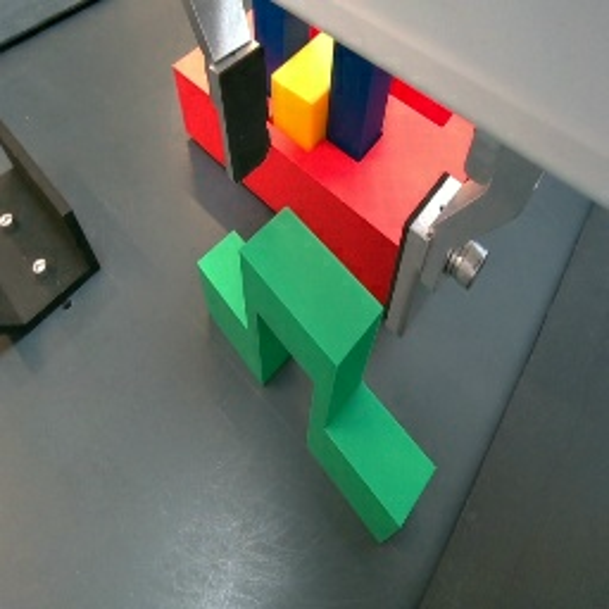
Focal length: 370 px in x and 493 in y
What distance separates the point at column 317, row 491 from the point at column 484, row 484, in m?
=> 0.096
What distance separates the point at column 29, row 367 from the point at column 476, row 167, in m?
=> 0.281
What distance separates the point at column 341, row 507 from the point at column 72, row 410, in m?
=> 0.176
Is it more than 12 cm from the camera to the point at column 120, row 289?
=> yep
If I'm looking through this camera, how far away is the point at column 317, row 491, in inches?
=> 8.7
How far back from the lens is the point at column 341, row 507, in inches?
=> 8.6
